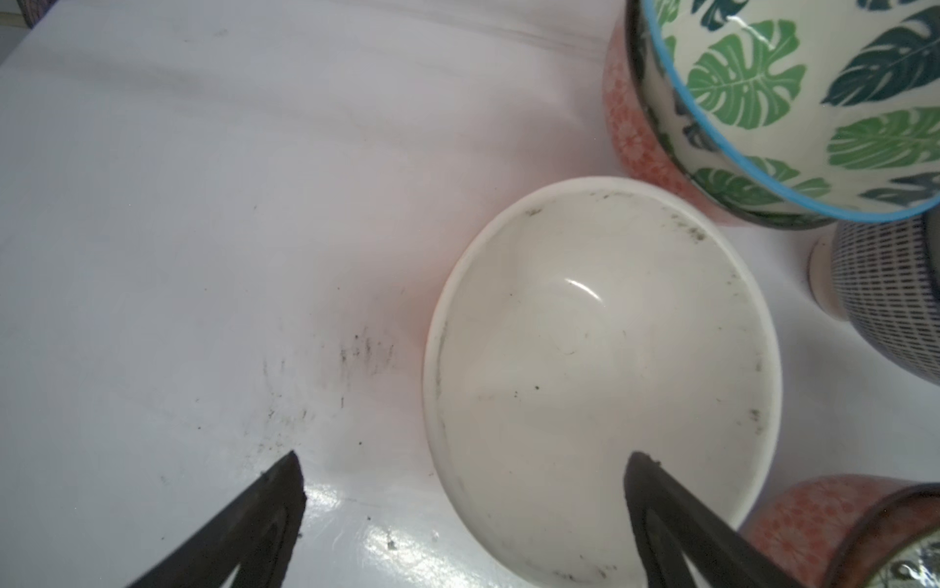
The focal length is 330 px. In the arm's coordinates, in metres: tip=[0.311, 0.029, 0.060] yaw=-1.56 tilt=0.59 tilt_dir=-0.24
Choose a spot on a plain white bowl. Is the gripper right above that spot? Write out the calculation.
Plain white bowl: at (602, 350)
Going straight down, the gripper lands at: (466, 473)
Error right in the image: about 0.073 m
Error up in the image: about 0.027 m
Image right, in the arm's axes = (cos(yaw), sin(yaw)) = (cos(-1.56), sin(-1.56)) = (0.011, -1.000)
Image up, in the arm's axes = (-sin(yaw), cos(yaw)) = (1.000, 0.011)
Move = error right * image right + error up * image up = 0.073 * (0.011, -1.000) + 0.027 * (1.000, 0.011) = (0.028, -0.073) m
Target = tip + move = (0.311, 0.029) + (0.028, -0.073) = (0.339, -0.044) m
Distance to move = sqrt(0.028^2 + (-0.073)^2) = 0.078 m
Lined up (within 0.02 m)? 0.078 >= 0.02, so no
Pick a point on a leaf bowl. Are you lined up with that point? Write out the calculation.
Leaf bowl: at (804, 84)
Going straight down, the gripper lands at: (466, 473)
Error right in the image: about 0.149 m
Error up in the image: about 0.134 m
Image right, in the arm's axes = (cos(yaw), sin(yaw)) = (cos(-1.56), sin(-1.56)) = (0.011, -1.000)
Image up, in the arm's axes = (-sin(yaw), cos(yaw)) = (1.000, 0.011)
Move = error right * image right + error up * image up = 0.149 * (0.011, -1.000) + 0.134 * (1.000, 0.011) = (0.136, -0.148) m
Target = tip + move = (0.311, 0.029) + (0.136, -0.148) = (0.447, -0.119) m
Distance to move = sqrt(0.136^2 + (-0.148)^2) = 0.201 m
Lined up (within 0.02 m)? 0.201 >= 0.02, so no
